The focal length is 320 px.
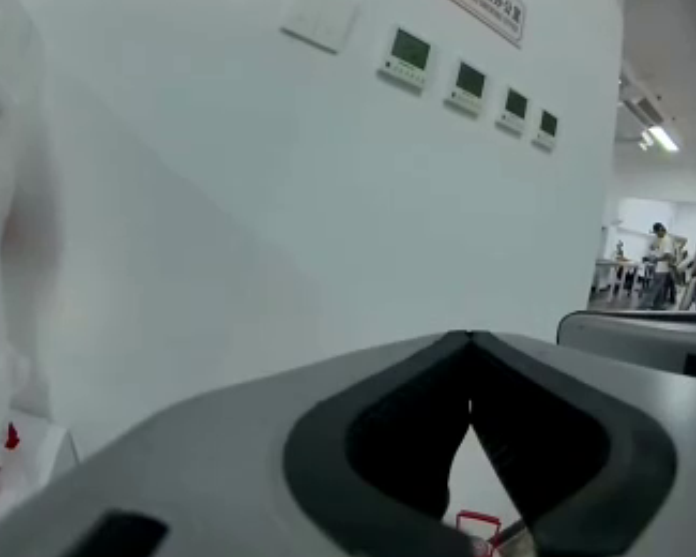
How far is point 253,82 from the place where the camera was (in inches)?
15.17

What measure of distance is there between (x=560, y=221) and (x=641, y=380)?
79.8 centimetres

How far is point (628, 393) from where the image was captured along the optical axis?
0.196 ft

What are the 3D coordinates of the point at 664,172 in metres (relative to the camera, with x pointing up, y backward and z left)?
(1.197, -2.834, -4.269)

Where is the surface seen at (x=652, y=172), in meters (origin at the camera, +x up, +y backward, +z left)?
(1.206, -2.906, -4.051)

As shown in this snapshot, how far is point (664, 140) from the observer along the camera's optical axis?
2.57m

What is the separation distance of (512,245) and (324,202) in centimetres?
42.8

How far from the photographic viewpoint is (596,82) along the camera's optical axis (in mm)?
619

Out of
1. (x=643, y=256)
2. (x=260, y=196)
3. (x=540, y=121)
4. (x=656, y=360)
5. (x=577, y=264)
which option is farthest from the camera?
(x=643, y=256)

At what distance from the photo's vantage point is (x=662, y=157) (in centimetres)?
279.2

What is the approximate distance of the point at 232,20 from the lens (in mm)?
346

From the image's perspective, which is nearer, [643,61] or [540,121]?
[540,121]

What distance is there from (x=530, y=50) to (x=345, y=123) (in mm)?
480

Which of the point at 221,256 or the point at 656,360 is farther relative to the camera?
the point at 221,256

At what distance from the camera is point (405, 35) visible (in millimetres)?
418

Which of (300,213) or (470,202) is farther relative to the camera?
(470,202)

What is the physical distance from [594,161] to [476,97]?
1.687 feet

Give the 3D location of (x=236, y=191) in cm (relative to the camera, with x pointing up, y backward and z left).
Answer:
(10.6, -42.8, 14.9)

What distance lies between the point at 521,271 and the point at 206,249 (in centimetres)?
62.2

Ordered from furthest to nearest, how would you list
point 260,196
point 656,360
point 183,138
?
point 260,196, point 183,138, point 656,360

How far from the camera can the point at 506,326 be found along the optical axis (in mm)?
708

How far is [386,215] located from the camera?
0.51 m

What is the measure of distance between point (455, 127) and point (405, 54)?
0.16 meters
